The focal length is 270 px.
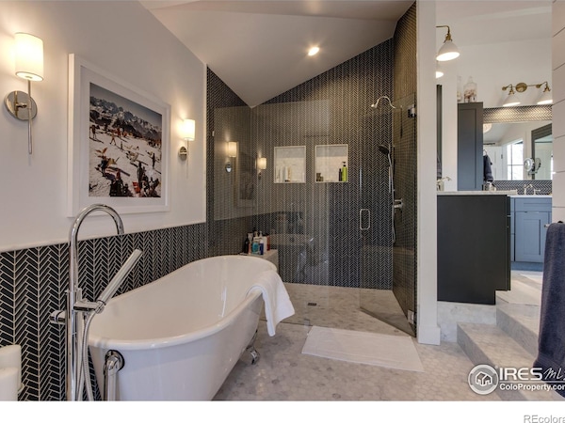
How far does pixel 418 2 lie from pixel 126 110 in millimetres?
2482

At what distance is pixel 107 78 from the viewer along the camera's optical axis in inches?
66.4

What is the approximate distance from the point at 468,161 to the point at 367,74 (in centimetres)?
167

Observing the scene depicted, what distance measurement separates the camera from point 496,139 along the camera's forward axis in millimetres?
3865

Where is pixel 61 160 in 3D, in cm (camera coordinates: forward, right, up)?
(145, -119, 28)

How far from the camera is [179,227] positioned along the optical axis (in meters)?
2.45

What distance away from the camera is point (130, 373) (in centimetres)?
110

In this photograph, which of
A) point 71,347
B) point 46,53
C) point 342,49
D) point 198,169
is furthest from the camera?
point 342,49

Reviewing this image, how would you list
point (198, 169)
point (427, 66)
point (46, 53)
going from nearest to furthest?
point (46, 53), point (427, 66), point (198, 169)

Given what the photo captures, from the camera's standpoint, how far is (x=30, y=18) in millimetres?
1296

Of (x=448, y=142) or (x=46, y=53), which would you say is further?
(x=448, y=142)

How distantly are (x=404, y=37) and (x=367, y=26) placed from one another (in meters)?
0.44

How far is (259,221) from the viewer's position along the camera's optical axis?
3.24 metres

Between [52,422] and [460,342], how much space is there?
260 centimetres

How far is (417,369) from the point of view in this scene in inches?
74.4

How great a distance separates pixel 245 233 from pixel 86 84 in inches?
84.1

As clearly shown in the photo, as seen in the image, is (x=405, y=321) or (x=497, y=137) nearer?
(x=405, y=321)

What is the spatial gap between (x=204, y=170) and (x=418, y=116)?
2.10 m

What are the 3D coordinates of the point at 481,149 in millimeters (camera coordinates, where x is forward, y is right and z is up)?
(3345, 2472, 765)

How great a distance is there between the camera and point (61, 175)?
1443 millimetres

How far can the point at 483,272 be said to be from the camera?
219 cm

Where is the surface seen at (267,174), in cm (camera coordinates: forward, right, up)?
(307, -17, 42)
